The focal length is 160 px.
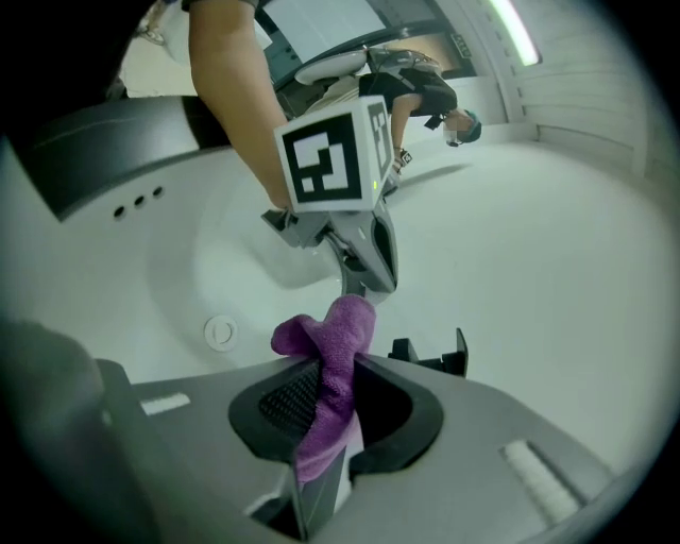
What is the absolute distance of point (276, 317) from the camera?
0.288 metres

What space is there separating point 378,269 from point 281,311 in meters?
0.219

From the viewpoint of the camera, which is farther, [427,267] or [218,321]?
[427,267]

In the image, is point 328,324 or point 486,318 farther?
point 486,318

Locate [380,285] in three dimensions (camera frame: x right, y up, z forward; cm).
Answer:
(4.6, -1.7, 18.2)

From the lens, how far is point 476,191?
562 mm

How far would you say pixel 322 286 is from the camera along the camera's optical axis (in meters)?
0.337

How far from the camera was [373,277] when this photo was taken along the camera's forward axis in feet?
0.567

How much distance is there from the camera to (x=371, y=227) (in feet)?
0.498

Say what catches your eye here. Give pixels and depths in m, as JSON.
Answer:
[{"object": "cloth", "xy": [332, 357], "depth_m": 0.094}]

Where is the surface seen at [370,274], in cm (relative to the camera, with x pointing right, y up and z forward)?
(3.1, -0.5, 16.9)

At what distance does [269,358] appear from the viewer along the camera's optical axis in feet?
0.816

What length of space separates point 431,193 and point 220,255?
895mm

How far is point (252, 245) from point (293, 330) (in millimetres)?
242

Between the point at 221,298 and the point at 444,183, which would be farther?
the point at 444,183

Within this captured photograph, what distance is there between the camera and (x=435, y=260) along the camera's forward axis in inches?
15.98

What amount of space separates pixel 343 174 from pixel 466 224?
0.563 m

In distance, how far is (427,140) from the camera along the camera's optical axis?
1.325 metres
